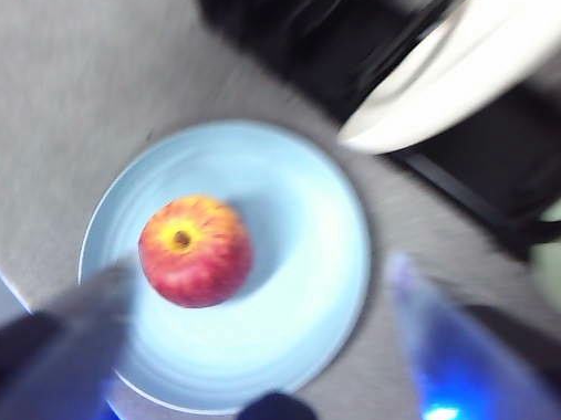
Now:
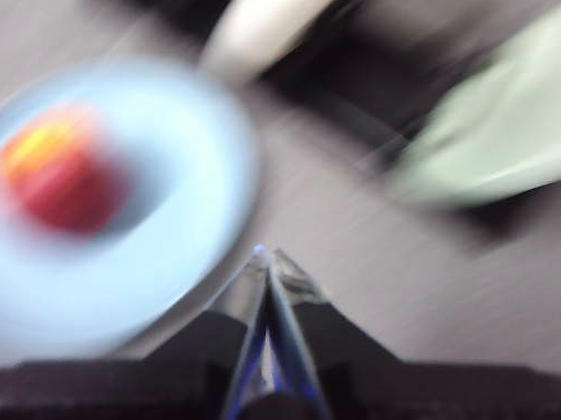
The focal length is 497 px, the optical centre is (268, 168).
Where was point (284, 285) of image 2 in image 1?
on the gripper
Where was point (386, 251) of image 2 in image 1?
hidden
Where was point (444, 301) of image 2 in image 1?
hidden
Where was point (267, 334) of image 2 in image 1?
on the gripper
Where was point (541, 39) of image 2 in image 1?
out of view
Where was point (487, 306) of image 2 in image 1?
out of view
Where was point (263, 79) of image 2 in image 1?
hidden
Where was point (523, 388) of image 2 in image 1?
on the gripper
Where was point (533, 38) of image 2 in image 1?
out of view
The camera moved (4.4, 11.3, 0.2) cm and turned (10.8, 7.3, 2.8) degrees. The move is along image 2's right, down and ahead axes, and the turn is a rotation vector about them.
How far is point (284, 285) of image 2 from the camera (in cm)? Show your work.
Match in image 1: it moves with the camera, so can't triangulate
Estimated depth ≈ 10.9 cm
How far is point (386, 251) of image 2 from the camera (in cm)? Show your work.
Match in image 1: hidden, so can't triangulate
Estimated depth ≈ 32.2 cm
